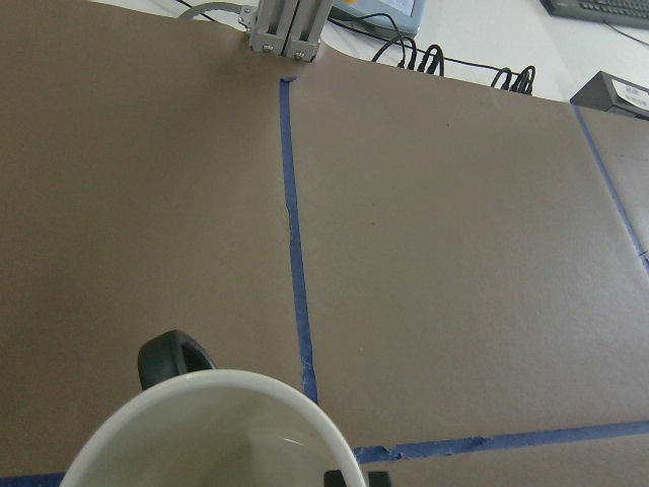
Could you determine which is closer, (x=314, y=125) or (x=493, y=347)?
(x=493, y=347)

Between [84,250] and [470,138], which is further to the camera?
[470,138]

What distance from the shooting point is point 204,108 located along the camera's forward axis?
1.408ft

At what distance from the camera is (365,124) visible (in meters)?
0.44

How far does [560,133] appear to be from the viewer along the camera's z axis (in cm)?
46.1

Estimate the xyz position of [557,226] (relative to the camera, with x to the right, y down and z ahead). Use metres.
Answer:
(0.200, -0.016, 0.404)

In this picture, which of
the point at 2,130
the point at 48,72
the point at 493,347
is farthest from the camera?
the point at 48,72

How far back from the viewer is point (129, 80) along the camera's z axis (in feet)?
1.43

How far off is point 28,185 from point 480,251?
0.37 metres

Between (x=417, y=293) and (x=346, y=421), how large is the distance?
0.11 m

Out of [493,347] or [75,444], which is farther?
[493,347]

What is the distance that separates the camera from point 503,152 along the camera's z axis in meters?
0.44

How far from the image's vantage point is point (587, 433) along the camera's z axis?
31.8 cm

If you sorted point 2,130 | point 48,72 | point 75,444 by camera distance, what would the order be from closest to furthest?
1. point 75,444
2. point 2,130
3. point 48,72

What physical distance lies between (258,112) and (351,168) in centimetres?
10.3

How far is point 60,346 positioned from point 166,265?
0.289 feet

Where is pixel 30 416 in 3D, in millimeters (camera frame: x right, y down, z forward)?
(-186, 109, 297)

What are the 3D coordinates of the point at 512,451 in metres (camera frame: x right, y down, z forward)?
(0.123, 0.136, 0.308)

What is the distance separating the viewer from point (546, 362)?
1.117 ft

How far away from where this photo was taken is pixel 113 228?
14.32 inches

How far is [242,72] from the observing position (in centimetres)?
45.4

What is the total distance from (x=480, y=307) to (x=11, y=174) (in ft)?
1.27

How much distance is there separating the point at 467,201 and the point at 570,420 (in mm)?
184
